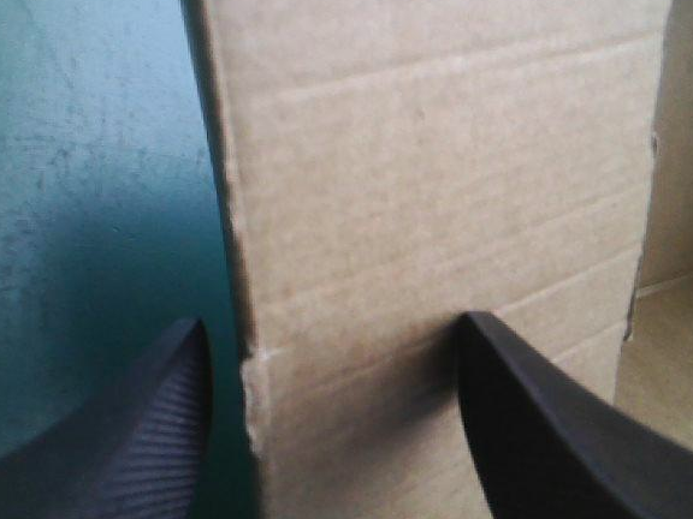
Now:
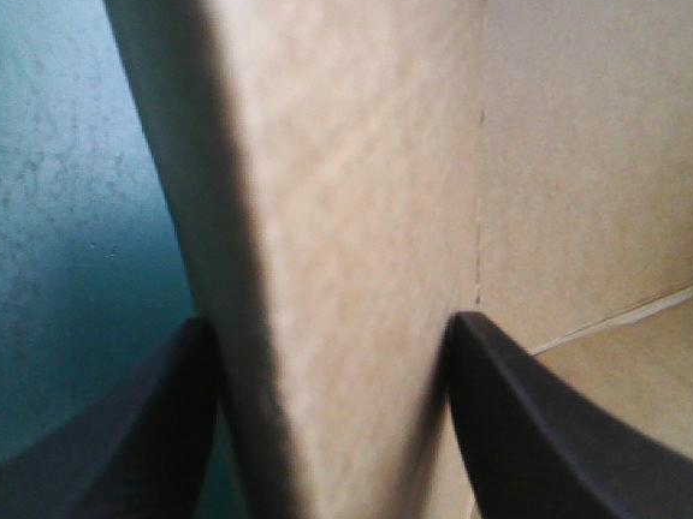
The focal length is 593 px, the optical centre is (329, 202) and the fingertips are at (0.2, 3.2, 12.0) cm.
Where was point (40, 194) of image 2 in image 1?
[70, 179]
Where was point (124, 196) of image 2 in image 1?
[145, 187]
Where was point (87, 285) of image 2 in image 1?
[108, 265]
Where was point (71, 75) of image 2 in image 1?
[102, 73]
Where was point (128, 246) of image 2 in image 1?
[146, 232]
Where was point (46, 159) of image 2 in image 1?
[77, 148]
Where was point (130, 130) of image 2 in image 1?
[152, 127]
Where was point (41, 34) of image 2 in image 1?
[77, 35]
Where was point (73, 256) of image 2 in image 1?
[97, 238]
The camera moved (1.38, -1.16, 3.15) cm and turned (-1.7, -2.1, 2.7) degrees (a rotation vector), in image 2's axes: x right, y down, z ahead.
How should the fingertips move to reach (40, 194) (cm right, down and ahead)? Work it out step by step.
Same point in image 1: (70, 179)
Lens distortion: small
With the camera's turn undone = (70, 179) rotated by (1.7, 2.1, -2.7) degrees = (94, 173)
Shift in x = 94 - 40 = 54 px
Pixels from centre = 94 - 329 = -235 px
Depth = (focal length * move right - pixels from centre * move ahead) / shift = (593 * 1.38 - (-235) * 3.15) / 54 = (818.34 - (-740.25)) / 54 = 1558.59 / 54 = 28.9 cm
Right of the camera: about -13.9 cm
Down from the camera: about -0.4 cm
Offset = (right, down, depth) - fingertips = (-13.9, -0.4, 28.9) - (0.2, 3.2, 12.0) = (-14.1, -3.6, 16.9) cm
Would closing now pinch that exact spot? no
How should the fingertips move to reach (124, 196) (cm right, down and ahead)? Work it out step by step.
Same point in image 1: (145, 187)
Lens distortion: small
With the camera's turn undone = (145, 187) rotated by (1.7, 2.1, -2.7) degrees = (167, 178)
Shift in x = 167 - 124 = 43 px
Pixels from centre = 167 - 329 = -162 px
Depth = (focal length * move right - pixels from centre * move ahead) / shift = (593 * 1.38 - (-162) * 3.15) / 43 = (818.34 - (-510.3)) / 43 = 1328.64 / 43 = 30.9 cm
Right of the camera = (x - centre x) * depth / focal length = (124 - 329) * 30.9 / 593 = -10.7 cm
Down from the camera = (y - centre y) * depth / focal length = (196 - 202) * 30.9 / 593 = -0.3 cm
Offset = (right, down, depth) - fingertips = (-10.7, -0.3, 30.9) - (0.2, 3.2, 12.0) = (-10.9, -3.5, 18.9) cm
Would closing now pinch that exact spot? no
